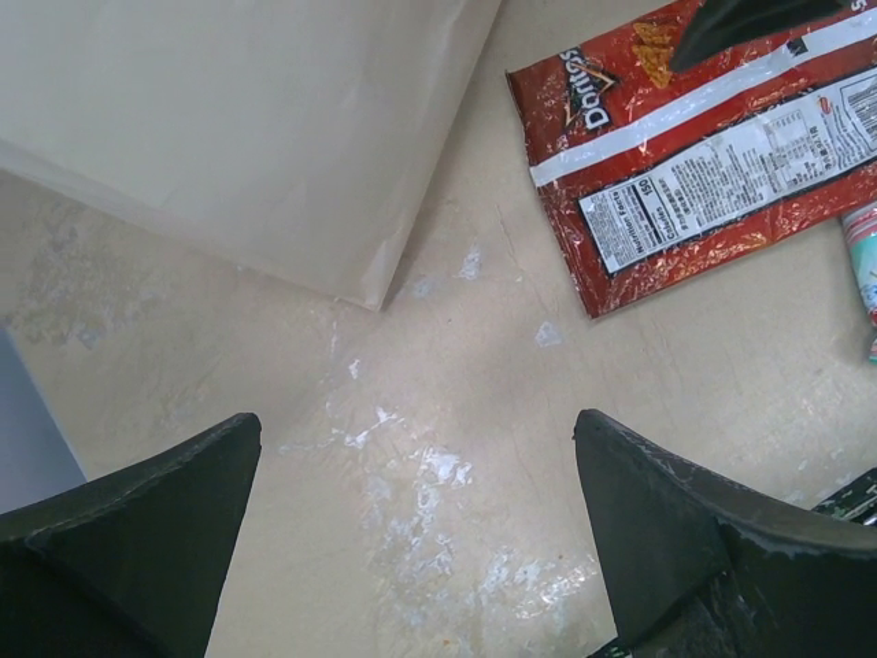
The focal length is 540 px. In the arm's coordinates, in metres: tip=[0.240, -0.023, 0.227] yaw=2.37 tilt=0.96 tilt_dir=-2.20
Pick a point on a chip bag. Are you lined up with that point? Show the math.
Chip bag: pixel (668, 174)
Spot straight below the gripper: (490, 406)
Offset right in the picture ≈ 0.116 m
Offset up in the picture ≈ 0.146 m
Picture right, in the arm's axes = (cos(yaw), sin(yaw)) = (cos(2.37), sin(2.37)) = (-0.717, 0.697)
Picture up, in the arm's axes = (-sin(yaw), cos(yaw)) = (-0.697, -0.717)
Move = offset right × picture right + offset up × picture up = 0.116 × (-0.717, 0.697) + 0.146 × (-0.697, -0.717) = (-0.185, -0.024) m
Target = tip + move = (0.240, -0.023) + (-0.185, -0.024) = (0.055, -0.047) m
Length of the move = √((-0.185)² + (-0.024)²) = 0.187 m
Lined up (within 0.02 m)? 0.187 ≥ 0.02, so no
